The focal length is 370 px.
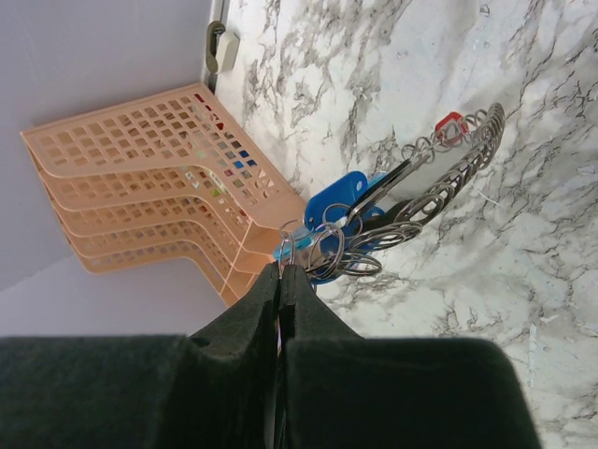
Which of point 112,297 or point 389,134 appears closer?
point 389,134

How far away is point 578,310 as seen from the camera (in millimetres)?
332

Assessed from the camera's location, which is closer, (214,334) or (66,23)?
(214,334)

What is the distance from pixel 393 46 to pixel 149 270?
0.659 meters

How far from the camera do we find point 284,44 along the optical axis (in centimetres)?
44.2

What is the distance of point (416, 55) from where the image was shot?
333 mm

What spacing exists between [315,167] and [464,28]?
25.3 centimetres

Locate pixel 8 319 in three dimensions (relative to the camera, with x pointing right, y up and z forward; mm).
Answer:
(-537, -171, 668)

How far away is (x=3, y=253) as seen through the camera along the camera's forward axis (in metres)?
0.635

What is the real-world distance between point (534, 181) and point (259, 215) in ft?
1.093

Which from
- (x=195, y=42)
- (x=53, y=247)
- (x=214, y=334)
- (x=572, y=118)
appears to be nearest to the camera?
(x=214, y=334)

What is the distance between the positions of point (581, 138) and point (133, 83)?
21.38 inches

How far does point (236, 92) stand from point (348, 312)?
1.292ft

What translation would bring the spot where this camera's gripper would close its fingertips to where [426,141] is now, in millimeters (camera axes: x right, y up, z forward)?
(128, 99, 203)

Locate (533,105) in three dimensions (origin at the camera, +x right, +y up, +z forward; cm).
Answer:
(18.2, 9.4, 28.4)

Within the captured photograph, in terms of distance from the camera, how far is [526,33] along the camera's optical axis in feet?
0.875

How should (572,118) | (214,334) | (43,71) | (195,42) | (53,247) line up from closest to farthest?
(214,334)
(572,118)
(43,71)
(195,42)
(53,247)

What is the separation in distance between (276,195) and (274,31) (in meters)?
0.217

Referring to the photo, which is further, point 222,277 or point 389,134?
point 222,277

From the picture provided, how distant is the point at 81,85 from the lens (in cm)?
48.3

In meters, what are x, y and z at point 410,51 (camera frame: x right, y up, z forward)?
(0.101, 0.160, 0.336)

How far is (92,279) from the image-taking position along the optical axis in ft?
2.442

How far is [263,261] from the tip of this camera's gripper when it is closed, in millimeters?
525

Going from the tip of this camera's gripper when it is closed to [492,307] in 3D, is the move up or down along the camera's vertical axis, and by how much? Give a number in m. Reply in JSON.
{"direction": "down", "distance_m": 0.070}

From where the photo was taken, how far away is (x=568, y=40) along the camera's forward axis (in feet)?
0.827

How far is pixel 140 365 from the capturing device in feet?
0.107

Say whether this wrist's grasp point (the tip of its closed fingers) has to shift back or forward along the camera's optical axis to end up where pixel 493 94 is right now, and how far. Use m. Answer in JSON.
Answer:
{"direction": "forward", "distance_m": 0.152}
